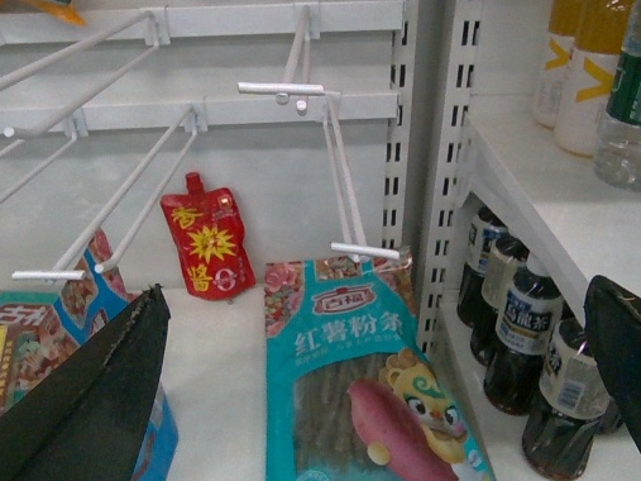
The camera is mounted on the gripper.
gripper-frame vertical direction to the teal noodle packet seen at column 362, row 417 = down
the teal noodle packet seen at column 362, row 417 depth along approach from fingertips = 9 in
